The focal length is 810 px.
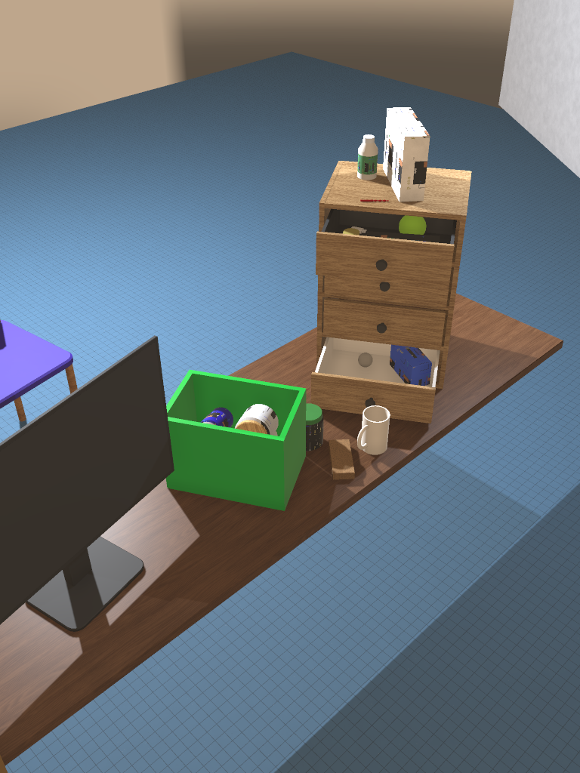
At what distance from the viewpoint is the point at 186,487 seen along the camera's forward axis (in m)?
1.962

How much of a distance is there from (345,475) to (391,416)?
259 mm

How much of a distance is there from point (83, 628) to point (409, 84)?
6.028 m

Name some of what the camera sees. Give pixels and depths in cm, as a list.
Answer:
- mug (374, 430): 202.7 cm
- monitor (81, 491): 162.7 cm

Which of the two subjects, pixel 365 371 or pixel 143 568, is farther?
pixel 365 371

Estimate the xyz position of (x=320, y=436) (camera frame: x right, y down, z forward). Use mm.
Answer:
(79, 129, 2072)

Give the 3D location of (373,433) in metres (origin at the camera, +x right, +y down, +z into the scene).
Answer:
(0.211, 0.119, 2.033)

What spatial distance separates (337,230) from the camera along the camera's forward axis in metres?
2.198

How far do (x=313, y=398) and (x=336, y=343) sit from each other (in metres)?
0.289

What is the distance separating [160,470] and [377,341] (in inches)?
29.43

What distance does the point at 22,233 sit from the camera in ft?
14.892

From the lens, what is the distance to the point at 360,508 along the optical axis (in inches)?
110.94

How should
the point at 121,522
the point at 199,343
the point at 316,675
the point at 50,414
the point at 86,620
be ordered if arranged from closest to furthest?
the point at 50,414 → the point at 86,620 → the point at 121,522 → the point at 316,675 → the point at 199,343

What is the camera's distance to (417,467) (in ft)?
9.785

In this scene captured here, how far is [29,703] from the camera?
4.997 feet

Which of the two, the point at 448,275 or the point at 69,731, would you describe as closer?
the point at 448,275

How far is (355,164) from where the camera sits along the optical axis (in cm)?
223.8

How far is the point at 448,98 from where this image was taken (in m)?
6.398
